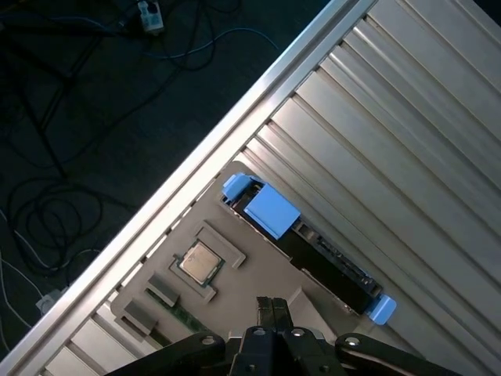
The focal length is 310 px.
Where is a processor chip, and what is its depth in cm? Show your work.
Location: (200, 262)
Edges: (187, 252), (214, 273)
Size in the image = sqrt((214 - 187)^2 + (273 - 252)^2) = 34 px
True size ≈ 3.5 cm
Depth = focal length * true size / size in the image = 310 * 3.5 / 34 = 31.9 cm
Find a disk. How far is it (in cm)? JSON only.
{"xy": [325, 254], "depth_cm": 18.0}
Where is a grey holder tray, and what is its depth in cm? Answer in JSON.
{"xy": [258, 274], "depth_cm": 32.4}
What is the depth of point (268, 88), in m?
0.331
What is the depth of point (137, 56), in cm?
112.9
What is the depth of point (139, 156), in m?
1.136
